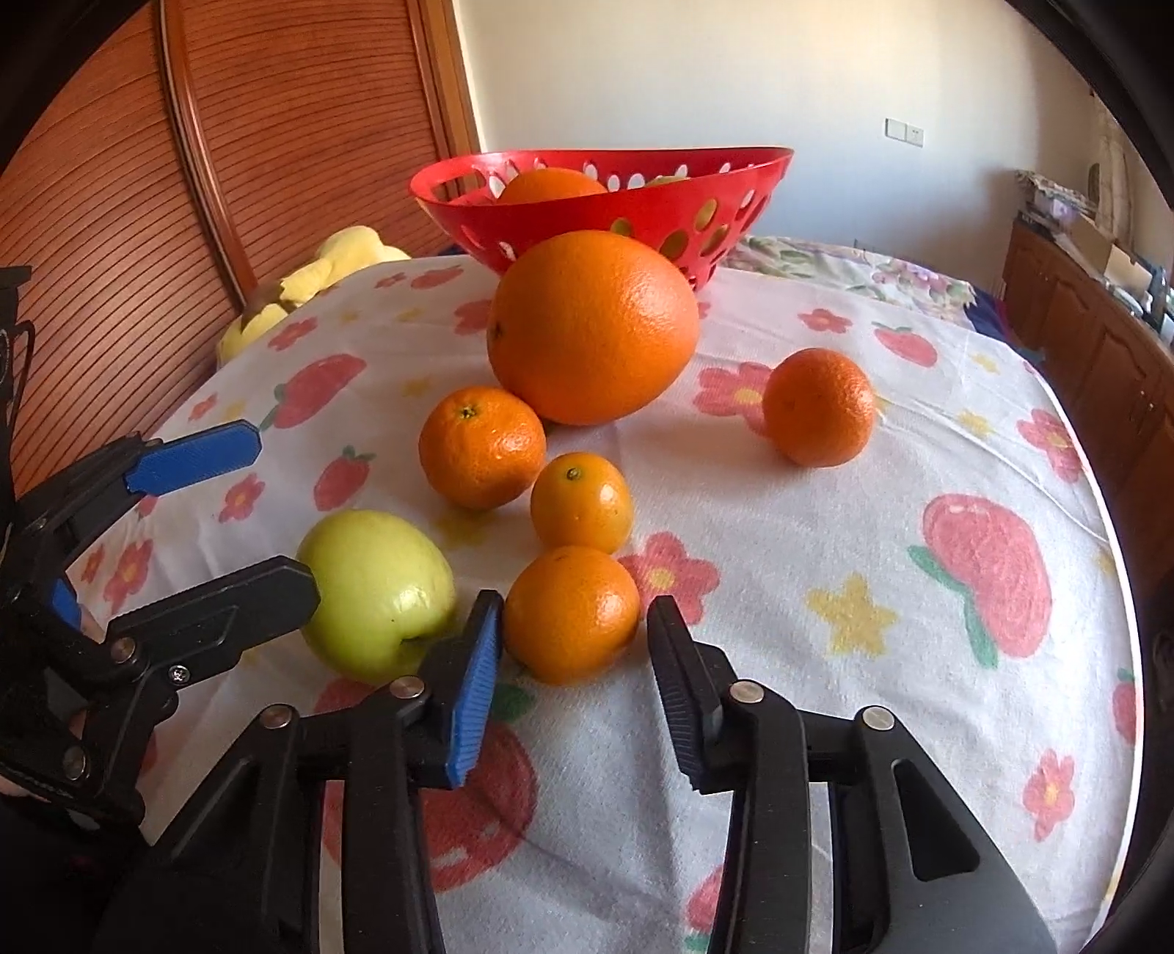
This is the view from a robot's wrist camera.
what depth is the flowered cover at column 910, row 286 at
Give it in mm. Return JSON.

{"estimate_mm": 837}

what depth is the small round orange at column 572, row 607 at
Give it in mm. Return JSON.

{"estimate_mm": 105}

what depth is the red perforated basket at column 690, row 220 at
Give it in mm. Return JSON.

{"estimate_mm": 179}

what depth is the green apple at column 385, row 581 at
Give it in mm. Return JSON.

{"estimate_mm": 105}

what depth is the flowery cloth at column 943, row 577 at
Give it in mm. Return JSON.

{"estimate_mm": 123}

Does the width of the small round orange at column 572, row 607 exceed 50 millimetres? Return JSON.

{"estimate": false}

